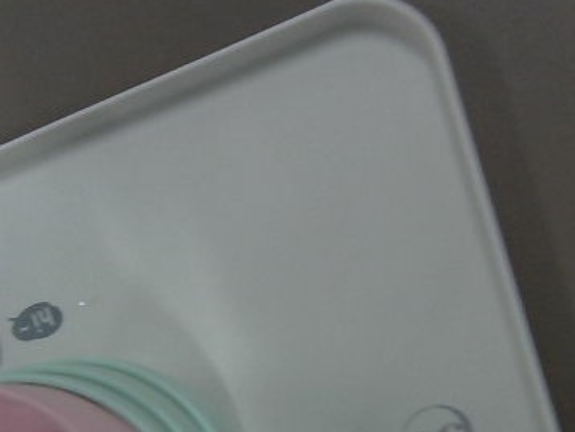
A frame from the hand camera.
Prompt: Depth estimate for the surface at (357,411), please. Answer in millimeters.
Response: about 290 mm

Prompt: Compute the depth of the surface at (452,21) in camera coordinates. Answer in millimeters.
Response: about 289 mm

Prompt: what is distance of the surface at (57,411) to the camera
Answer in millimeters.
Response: about 211 mm

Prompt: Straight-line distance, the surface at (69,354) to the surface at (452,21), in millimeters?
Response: about 212 mm

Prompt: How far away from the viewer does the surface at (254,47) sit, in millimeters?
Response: about 305 mm

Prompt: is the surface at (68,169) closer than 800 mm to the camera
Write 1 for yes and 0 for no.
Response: 1

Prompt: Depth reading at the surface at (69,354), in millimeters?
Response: about 326 mm

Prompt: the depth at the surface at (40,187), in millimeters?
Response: about 335 mm

